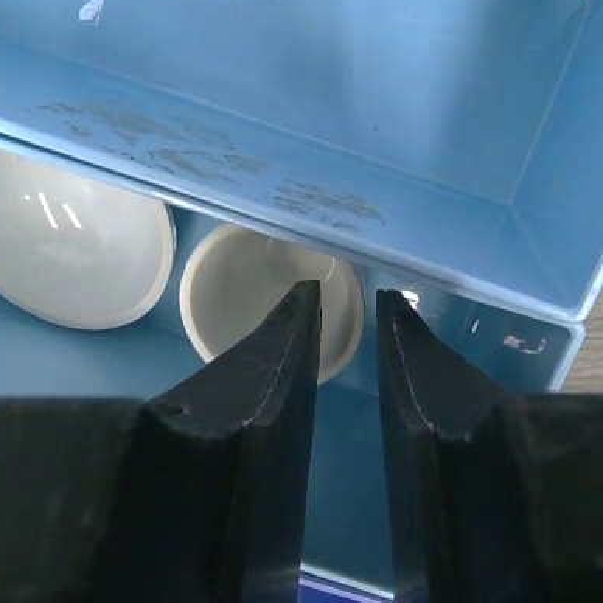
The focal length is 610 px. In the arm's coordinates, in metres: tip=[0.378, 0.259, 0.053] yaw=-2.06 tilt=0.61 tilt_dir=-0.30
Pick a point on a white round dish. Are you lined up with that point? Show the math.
White round dish: pixel (76, 249)
Spot straight below the gripper: (349, 292)
Offset right in the picture ≈ -0.074 m
Offset up in the picture ≈ 0.008 m
Picture right, in the arm's axes = (cos(yaw), sin(yaw)) = (cos(-2.06), sin(-2.06)) = (-0.470, -0.883)
Picture up, in the arm's axes = (-sin(yaw), cos(yaw)) = (0.883, -0.470)
Move = offset right × picture right + offset up × picture up = -0.074 × (-0.470, -0.883) + 0.008 × (0.883, -0.470) = (0.042, 0.062) m
New position = tip + move = (0.378, 0.259) + (0.042, 0.062) = (0.420, 0.321) m
Length of the move = √(0.042² + 0.062²) = 0.075 m
Lined up (within 0.02 m)? 0.075 ≥ 0.02, so no
